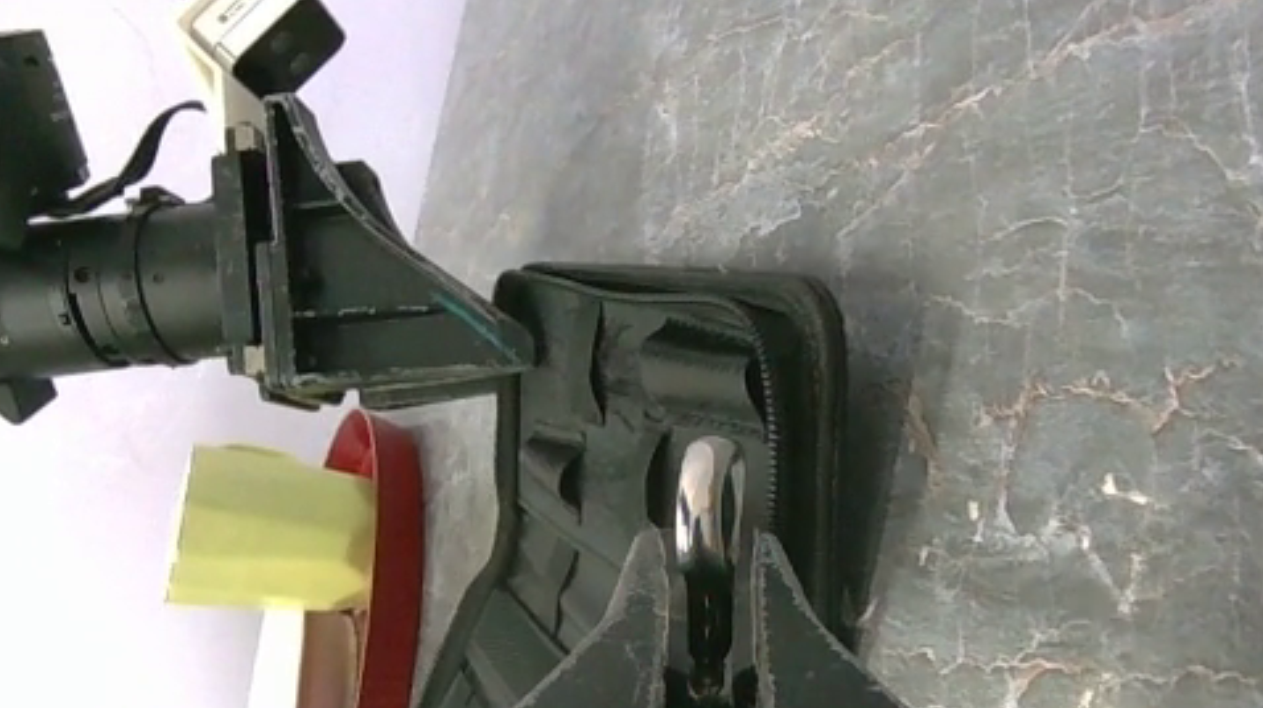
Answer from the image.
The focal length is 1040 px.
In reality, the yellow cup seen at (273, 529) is 9.3 centimetres wide.
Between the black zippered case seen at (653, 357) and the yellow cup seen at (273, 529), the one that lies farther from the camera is the yellow cup.
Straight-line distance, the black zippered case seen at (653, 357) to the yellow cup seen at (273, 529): 33.7 centimetres.
